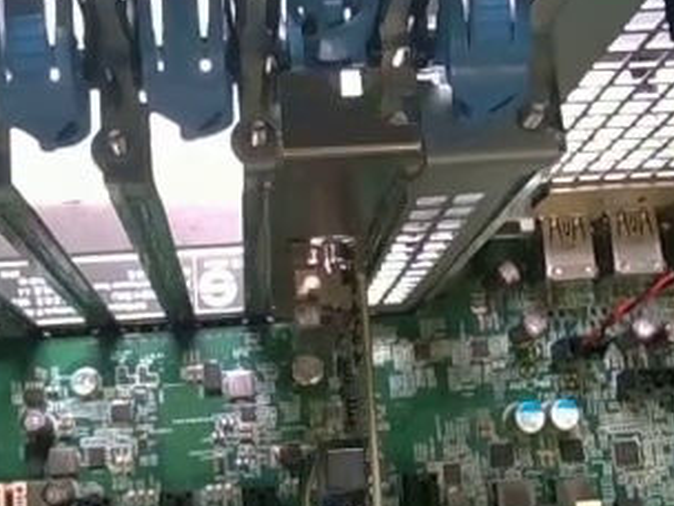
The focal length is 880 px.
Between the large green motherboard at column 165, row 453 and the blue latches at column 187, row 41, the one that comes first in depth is the blue latches.
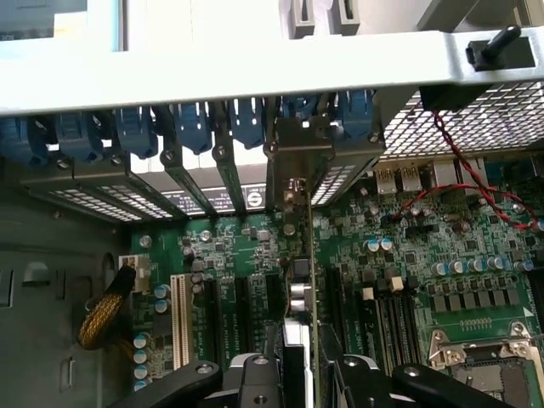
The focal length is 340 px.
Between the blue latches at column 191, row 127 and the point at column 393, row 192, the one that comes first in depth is the blue latches at column 191, row 127.
